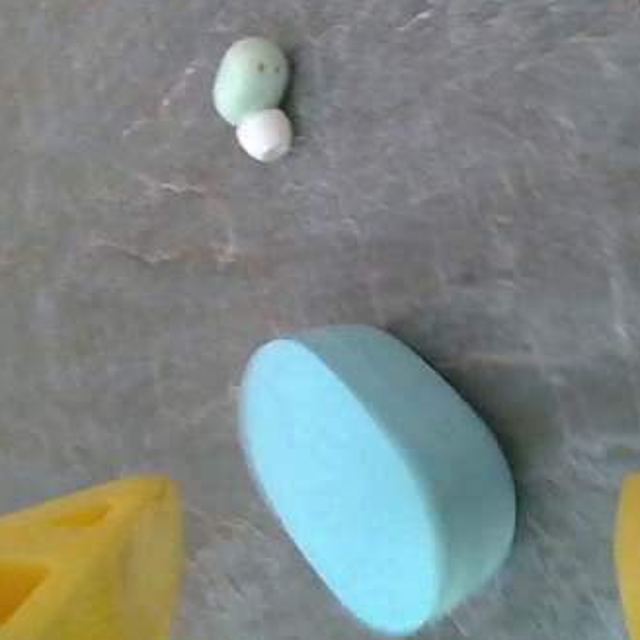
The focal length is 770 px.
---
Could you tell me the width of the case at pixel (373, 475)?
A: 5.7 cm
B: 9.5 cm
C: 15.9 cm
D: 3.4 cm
A
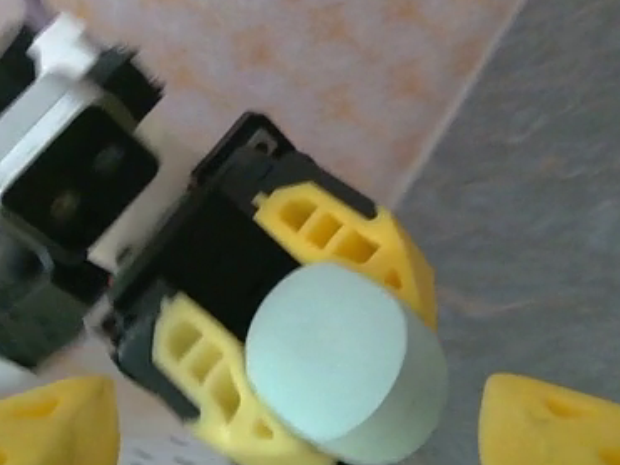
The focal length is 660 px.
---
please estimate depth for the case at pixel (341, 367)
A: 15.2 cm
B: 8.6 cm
A
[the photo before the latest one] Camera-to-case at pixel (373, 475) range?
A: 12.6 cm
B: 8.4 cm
A
